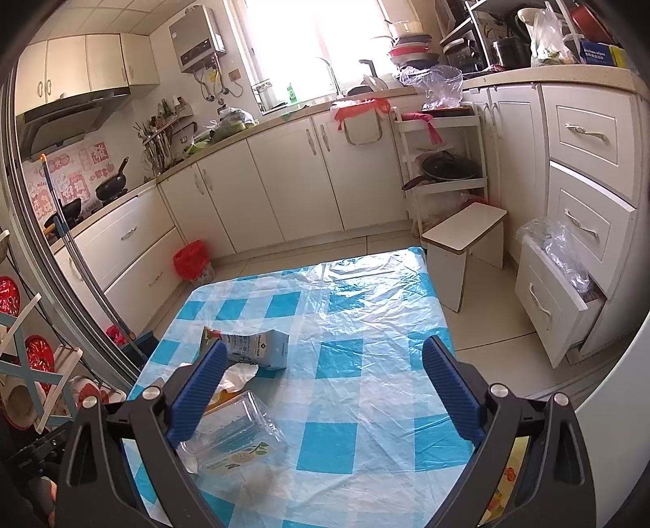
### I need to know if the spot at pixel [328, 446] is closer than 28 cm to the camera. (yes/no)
yes

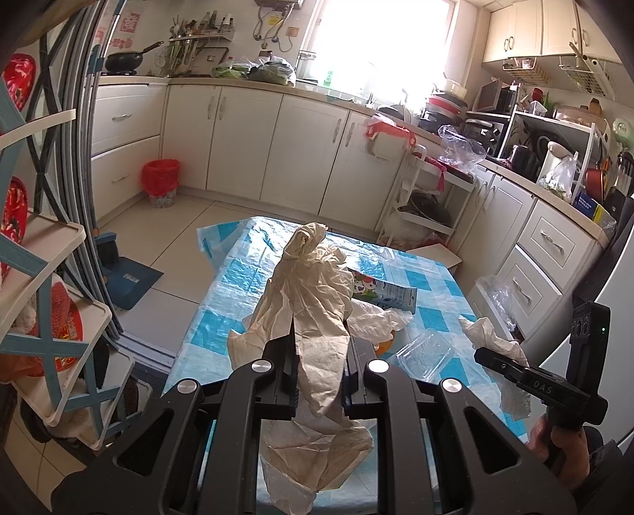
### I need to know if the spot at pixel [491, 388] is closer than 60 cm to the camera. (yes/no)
yes

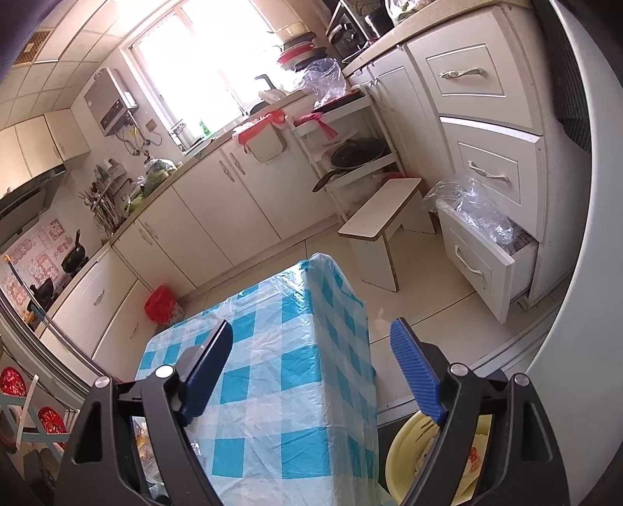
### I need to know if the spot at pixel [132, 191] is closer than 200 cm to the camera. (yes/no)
yes

